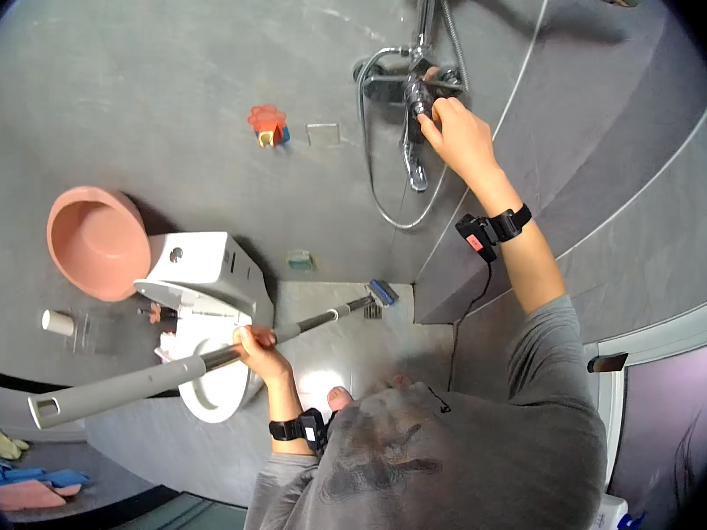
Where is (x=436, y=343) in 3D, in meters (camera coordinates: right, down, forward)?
(0.403, 0.372, 1.228)

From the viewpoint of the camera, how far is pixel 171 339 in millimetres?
936

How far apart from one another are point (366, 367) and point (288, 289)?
1.865 ft

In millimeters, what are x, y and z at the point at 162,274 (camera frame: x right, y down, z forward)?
(-605, 30, 709)

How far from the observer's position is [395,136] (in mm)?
525

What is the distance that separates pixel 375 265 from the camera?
1.21m

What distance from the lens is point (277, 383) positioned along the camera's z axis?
1.191 ft

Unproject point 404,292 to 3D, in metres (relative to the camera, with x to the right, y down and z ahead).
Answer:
(0.263, 0.140, 1.393)

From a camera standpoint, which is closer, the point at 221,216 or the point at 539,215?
the point at 539,215

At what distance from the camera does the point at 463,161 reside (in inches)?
11.74

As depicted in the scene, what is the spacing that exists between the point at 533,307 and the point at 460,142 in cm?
22.7

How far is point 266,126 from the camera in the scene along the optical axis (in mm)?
488

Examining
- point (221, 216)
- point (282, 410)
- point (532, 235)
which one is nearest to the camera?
point (532, 235)

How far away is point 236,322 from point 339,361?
1.713 ft

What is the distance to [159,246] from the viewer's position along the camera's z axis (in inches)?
36.29

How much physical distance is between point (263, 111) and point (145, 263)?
59.0 cm

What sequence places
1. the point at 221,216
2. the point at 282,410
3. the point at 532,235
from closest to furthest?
the point at 532,235
the point at 282,410
the point at 221,216

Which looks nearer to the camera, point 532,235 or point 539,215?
point 532,235

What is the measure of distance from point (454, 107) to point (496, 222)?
155mm

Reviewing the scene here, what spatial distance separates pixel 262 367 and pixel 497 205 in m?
0.38

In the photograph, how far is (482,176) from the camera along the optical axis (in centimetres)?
29.4

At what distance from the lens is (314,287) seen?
55.13 inches
